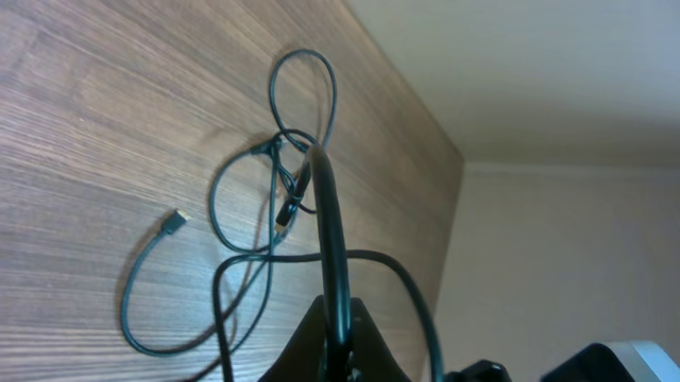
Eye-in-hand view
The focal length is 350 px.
**Question:** So how far away from us is the spot at pixel (257, 274) in this picture, in m? Return JSON.
**Answer:** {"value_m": 0.455}

**Question:** The spot at pixel (347, 41) closer than the spot at pixel (602, 202)? Return JSON.
**Answer:** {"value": true}

**Question:** Checking: how far is the spot at pixel (322, 331) from my camera right now, in m? Return JSON.
**Answer:** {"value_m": 0.072}

**Question:** Pick the nearer of the spot at pixel (106, 42) and the spot at pixel (415, 201). Return JSON.
**Answer:** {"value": "spot at pixel (106, 42)"}

**Question:** Camera-to-spot at pixel (119, 174) range, in m? Return JSON.
**Answer:** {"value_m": 0.317}

